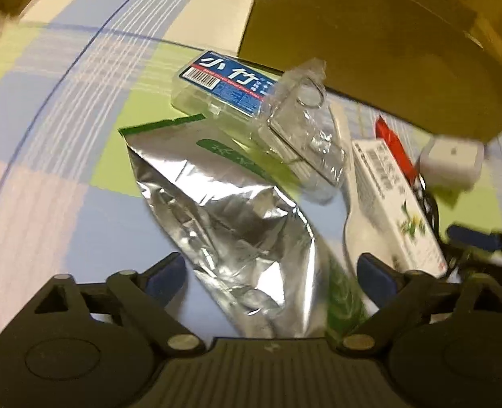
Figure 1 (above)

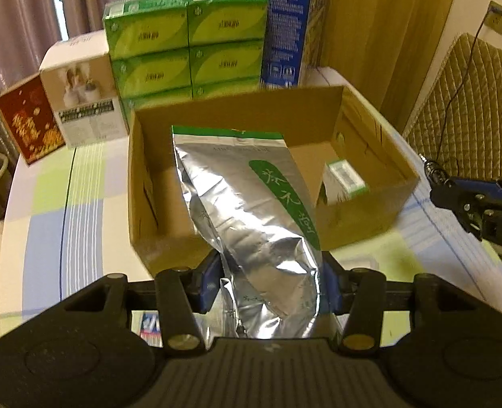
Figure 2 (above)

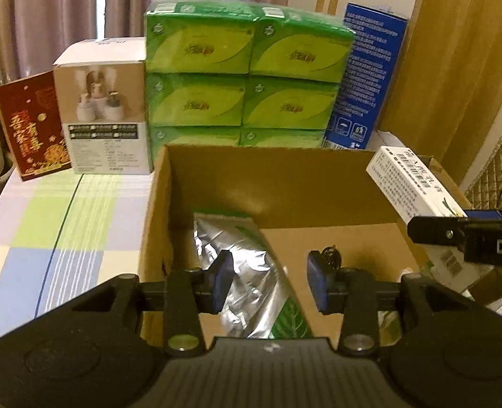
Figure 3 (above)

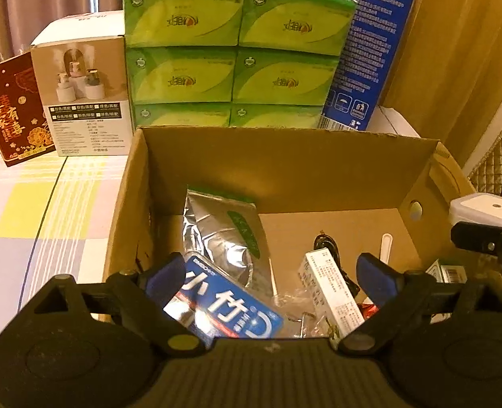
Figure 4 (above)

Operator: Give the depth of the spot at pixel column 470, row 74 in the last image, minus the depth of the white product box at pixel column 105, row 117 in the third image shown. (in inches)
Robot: 7.6 in
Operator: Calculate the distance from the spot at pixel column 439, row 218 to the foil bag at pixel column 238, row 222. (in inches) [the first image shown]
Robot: approx. 8.5 in
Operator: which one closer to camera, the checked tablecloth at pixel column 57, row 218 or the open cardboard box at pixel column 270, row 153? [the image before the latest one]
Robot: the open cardboard box
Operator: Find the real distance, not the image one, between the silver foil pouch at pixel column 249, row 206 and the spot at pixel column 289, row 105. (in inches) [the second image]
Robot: approx. 13.6 in
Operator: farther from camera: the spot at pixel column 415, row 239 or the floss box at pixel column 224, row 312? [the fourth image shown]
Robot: the spot at pixel column 415, row 239
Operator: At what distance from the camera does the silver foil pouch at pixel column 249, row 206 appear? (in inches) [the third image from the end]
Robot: approx. 5.5 in
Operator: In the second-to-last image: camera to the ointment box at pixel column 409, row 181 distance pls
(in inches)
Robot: approx. 7.5 in
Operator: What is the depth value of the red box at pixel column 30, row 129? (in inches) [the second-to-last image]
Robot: approx. 13.2 in
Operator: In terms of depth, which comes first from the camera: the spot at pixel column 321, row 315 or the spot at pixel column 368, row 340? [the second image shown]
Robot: the spot at pixel column 368, row 340
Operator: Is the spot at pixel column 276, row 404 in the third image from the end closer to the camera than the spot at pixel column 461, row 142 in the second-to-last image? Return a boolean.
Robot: true
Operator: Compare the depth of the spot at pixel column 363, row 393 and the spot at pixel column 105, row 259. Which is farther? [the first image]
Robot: the spot at pixel column 105, row 259
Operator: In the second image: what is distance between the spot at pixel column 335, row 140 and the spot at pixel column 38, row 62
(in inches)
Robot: approx. 54.8 in
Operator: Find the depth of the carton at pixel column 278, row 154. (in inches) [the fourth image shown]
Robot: approx. 11.4 in
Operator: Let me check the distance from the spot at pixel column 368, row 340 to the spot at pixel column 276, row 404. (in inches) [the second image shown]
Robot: approx. 1.1 in
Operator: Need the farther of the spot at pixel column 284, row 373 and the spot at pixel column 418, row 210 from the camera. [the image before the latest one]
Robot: the spot at pixel column 418, row 210
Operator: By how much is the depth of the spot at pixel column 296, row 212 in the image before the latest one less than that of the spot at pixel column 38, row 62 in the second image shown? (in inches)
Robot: 26.1 in
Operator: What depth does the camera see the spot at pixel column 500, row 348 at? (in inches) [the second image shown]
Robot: approx. 1.7 in
